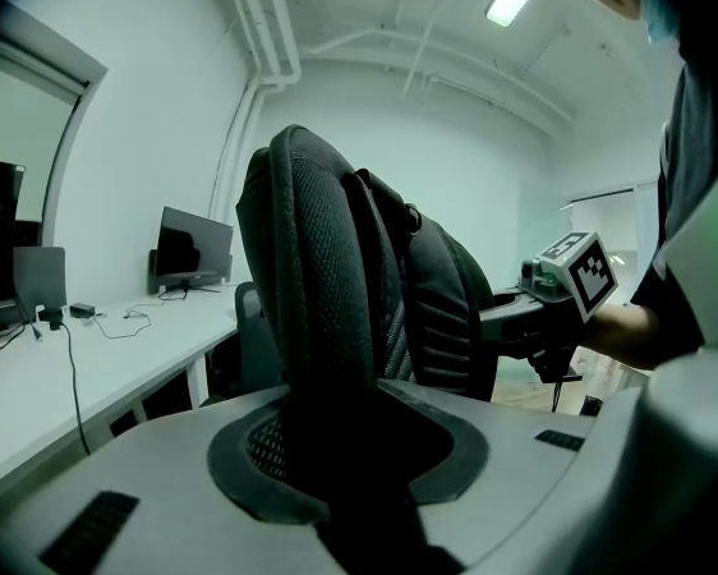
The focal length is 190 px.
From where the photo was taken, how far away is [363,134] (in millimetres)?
1818

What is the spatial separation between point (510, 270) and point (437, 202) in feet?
4.153

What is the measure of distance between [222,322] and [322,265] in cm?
87.4

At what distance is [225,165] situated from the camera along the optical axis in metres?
1.292

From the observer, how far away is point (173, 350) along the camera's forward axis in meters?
0.404

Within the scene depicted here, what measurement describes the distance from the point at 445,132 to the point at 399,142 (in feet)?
2.207

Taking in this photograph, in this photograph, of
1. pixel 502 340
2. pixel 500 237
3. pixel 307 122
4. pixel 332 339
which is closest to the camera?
pixel 332 339

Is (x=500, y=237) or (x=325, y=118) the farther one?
(x=500, y=237)

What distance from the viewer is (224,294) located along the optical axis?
1153 millimetres

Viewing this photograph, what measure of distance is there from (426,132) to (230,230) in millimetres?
2371

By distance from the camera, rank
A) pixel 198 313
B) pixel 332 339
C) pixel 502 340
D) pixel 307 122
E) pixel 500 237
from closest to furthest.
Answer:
pixel 332 339, pixel 502 340, pixel 198 313, pixel 307 122, pixel 500 237

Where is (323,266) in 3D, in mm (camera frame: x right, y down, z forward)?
(-15, -9, 80)

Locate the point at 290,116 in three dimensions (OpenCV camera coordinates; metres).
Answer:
(-0.733, -1.927, 1.670)

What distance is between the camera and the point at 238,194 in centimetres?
153.8

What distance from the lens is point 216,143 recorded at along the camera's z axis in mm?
1145

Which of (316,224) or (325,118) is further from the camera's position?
(325,118)

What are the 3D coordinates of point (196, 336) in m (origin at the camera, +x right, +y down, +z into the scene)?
(-0.563, 0.172, 0.531)

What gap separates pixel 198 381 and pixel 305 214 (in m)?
0.816

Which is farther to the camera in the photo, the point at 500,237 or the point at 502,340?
the point at 500,237

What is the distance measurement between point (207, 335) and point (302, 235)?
0.735m

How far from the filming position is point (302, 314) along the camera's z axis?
75mm

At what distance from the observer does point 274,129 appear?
1637 millimetres

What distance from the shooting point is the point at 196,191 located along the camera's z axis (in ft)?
3.520
